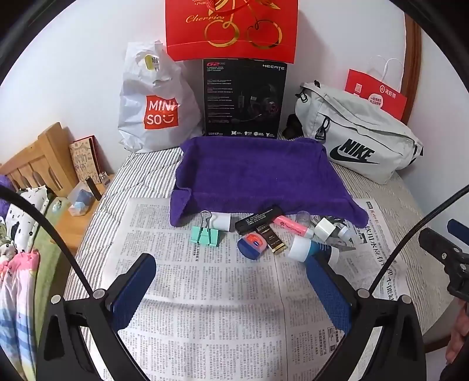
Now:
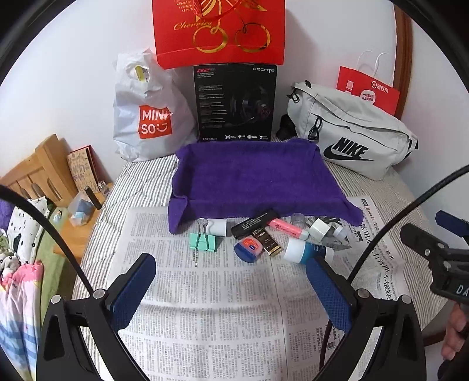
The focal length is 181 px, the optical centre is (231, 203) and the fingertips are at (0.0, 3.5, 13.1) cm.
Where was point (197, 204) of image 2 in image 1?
[201, 197]
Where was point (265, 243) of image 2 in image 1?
[269, 240]
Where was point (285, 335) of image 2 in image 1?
[287, 336]
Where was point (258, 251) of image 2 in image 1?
[262, 248]
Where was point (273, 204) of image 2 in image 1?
[278, 201]
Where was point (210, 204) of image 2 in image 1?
[214, 198]
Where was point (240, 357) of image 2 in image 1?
[239, 358]
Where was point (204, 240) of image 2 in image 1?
[207, 234]
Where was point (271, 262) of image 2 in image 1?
[275, 260]
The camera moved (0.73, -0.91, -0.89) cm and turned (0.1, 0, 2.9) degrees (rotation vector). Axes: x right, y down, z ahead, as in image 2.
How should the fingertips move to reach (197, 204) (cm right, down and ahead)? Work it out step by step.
In image 1: (201, 197)
Lens distortion: small
Without the rotation = (201, 197) rotated by (-0.1, 0, -2.9) degrees = (201, 199)
Shift in y = 199 - 204 = -5 px, too small to triangulate
Estimated depth ≈ 30.1 cm
Right of the camera = (x - centre x) · depth / focal length = (197 - 231) · 30.1 / 181 = -5.7 cm
Down from the camera = (y - centre y) · depth / focal length = (204 - 203) · 30.1 / 181 = 0.2 cm
From the fingertips = (right, down, depth) - fingertips = (-5.7, 0.2, 30.1) - (0.0, 3.5, 13.1) = (-5.7, -3.3, 17.0) cm
Between the fingers? no
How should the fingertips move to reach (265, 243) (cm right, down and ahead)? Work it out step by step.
In image 1: (269, 240)
Lens distortion: small
Without the rotation = (269, 240) rotated by (-0.1, 0, -2.9) degrees = (271, 238)
Shift in x = 271 - 265 = 6 px, too small to triangulate
Estimated depth ≈ 27.4 cm
Right of the camera ≈ 5.3 cm
Down from the camera ≈ 6.3 cm
From the fingertips = (right, down, depth) - fingertips = (5.3, 6.3, 27.4) - (0.0, 3.5, 13.1) = (5.3, 2.8, 14.3) cm
Between the fingers? no
